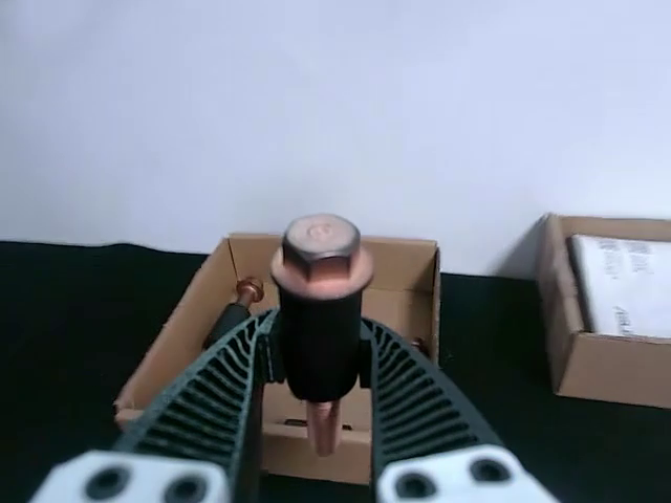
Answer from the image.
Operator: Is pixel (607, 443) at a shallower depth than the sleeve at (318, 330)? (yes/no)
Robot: No
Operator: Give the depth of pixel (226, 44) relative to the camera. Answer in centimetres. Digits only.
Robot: 33
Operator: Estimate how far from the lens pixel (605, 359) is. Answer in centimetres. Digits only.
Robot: 26
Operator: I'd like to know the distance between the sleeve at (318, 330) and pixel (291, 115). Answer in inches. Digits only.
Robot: 11
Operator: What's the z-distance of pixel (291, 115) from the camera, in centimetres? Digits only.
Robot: 35
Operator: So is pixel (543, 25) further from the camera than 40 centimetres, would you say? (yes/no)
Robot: No
